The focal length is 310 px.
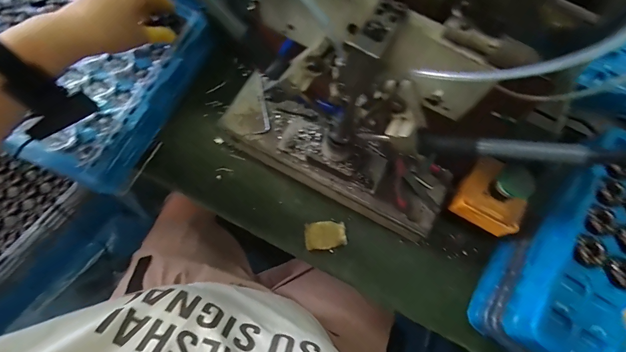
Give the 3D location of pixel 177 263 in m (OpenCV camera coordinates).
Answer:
(-0.243, 0.158, 0.551)

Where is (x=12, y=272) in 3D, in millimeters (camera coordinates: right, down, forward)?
(-534, 172, 545)

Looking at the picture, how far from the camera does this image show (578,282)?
12.11 inches

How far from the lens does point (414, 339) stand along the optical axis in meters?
0.655

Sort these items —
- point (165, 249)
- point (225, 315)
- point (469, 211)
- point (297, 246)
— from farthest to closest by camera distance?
point (165, 249), point (297, 246), point (469, 211), point (225, 315)

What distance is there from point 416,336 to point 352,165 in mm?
499

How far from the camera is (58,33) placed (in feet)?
1.044

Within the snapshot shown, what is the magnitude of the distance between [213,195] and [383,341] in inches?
14.43

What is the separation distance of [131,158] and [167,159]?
5.8 cm

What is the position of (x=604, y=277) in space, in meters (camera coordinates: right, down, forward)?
(0.295, 0.102, 0.310)

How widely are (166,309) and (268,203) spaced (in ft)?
0.574

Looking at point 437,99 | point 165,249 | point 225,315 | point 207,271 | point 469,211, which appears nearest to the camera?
point 437,99

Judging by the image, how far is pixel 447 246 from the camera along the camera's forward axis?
40.9 cm

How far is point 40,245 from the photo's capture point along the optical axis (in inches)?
22.08

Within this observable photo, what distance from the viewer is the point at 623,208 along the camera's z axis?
1.100 feet

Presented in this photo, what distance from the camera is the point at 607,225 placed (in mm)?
329

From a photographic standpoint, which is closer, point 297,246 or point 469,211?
point 469,211

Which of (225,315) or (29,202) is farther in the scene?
(29,202)

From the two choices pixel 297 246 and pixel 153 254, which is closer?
pixel 297 246

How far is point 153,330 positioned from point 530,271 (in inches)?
14.56

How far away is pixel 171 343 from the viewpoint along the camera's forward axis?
249 millimetres

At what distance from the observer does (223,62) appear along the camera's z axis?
1.493 ft

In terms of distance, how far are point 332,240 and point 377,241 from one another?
0.199 ft
